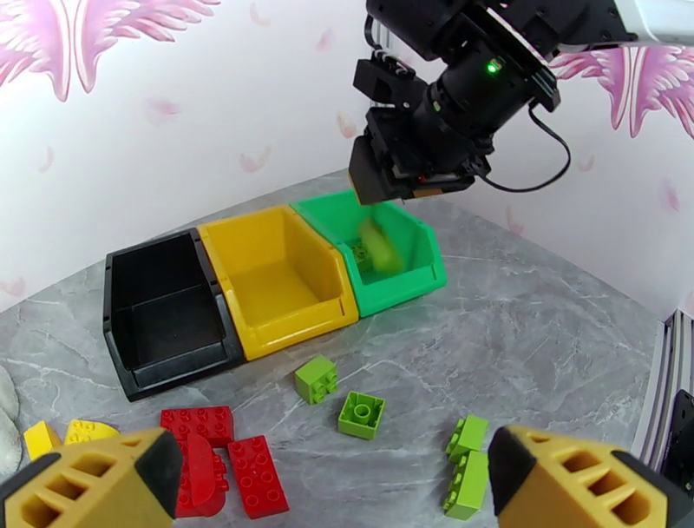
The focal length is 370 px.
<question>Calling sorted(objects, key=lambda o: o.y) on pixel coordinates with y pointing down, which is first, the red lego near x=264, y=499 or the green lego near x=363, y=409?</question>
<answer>The green lego.</answer>
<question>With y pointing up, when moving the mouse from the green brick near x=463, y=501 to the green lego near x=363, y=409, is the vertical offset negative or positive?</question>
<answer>Positive.</answer>
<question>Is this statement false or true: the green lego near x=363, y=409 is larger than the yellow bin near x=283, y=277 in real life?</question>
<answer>False.</answer>
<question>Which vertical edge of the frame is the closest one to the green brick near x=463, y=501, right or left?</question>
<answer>Right.</answer>
